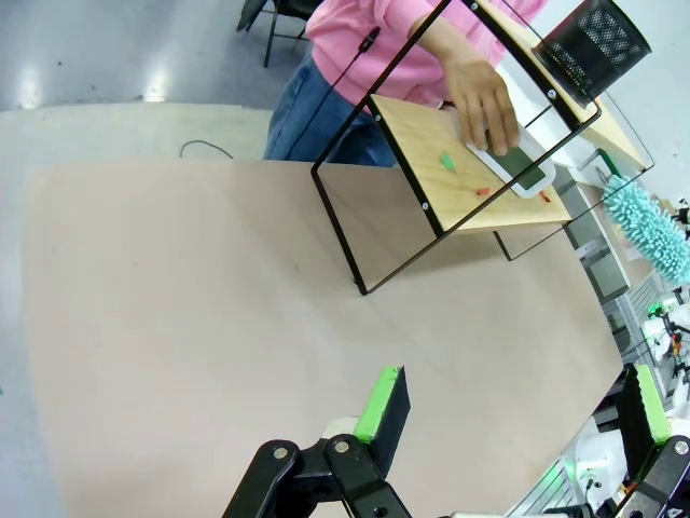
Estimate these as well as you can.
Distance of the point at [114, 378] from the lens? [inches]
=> About 12.3 in
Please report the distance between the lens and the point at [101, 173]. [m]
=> About 0.394 m
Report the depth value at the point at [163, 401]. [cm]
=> About 33.8 cm
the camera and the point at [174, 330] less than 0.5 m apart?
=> Yep
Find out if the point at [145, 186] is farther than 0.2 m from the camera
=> Yep
